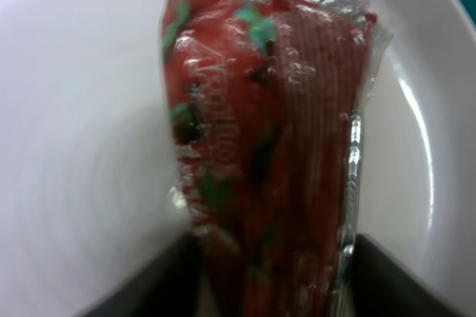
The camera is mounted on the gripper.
Q1. Is the end effector's horizontal position to the left of the large white plate at (59,215)? (Y/N)
A1. N

Q2. Given that the red wrapper won't move, must the large white plate at (59,215) go left or right to reach it?
A2. right

Q3. Which way, up or down in the image, would the red wrapper have to slide to end up at the large white plate at (59,215)?
A3. down

